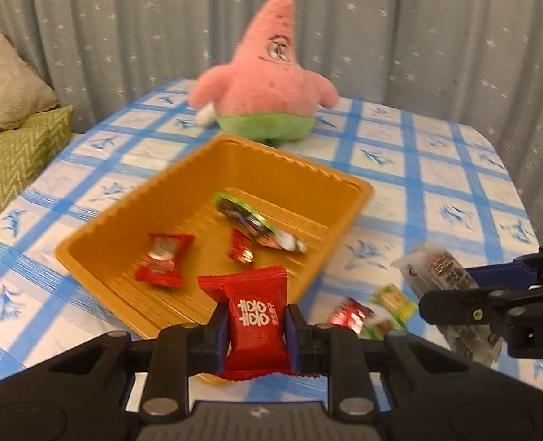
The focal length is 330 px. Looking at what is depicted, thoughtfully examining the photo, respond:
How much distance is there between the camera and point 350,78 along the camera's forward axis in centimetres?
71.4

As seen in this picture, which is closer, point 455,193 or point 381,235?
point 381,235

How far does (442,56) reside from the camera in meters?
0.67

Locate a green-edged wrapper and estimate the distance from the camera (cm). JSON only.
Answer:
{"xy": [244, 214], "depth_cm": 37.1}

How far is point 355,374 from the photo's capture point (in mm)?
72

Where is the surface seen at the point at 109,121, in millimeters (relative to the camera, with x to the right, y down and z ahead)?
(-337, -211, 621)

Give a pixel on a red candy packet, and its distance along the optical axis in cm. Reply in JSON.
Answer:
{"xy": [252, 318], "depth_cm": 13.9}

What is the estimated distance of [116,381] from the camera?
70 millimetres

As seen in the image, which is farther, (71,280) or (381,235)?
(381,235)

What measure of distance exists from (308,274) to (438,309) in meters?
0.12

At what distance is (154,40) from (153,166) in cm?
56.8

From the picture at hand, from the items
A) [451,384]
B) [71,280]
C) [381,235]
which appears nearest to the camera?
[451,384]

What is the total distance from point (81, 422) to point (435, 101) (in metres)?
0.89

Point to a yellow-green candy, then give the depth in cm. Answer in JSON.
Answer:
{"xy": [392, 302], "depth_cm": 30.7}

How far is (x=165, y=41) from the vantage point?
0.82 meters

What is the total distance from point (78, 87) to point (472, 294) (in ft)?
4.22

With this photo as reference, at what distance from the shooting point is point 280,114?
1.566ft

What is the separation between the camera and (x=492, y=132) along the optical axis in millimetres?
701

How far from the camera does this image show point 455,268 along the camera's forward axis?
17.5 centimetres

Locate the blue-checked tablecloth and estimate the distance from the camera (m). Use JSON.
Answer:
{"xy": [447, 170], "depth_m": 0.517}

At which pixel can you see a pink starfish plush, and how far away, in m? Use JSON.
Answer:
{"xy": [268, 84], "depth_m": 0.454}

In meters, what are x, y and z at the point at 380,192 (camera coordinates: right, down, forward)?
(0.154, -0.040, 0.457)
